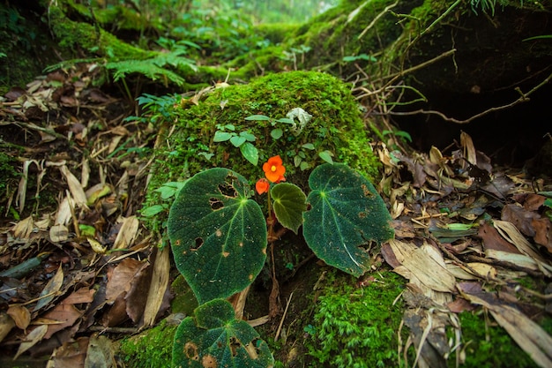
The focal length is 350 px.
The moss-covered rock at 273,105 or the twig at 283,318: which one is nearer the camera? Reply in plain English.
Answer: The closer one is the twig.
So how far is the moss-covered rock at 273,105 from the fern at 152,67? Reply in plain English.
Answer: Best guess: 250 mm.
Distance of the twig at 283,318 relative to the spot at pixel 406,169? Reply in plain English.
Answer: Roughly 276 mm in a straight line.
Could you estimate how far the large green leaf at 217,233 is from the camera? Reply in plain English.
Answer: Depth: 392 mm.
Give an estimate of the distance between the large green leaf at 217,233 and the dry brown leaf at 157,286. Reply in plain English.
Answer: 106 mm
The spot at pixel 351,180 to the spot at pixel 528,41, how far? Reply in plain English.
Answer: It's about 369 mm.
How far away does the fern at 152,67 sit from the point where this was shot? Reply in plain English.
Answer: About 588 mm from the camera.
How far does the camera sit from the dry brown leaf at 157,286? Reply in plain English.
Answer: I'd say 420 mm.
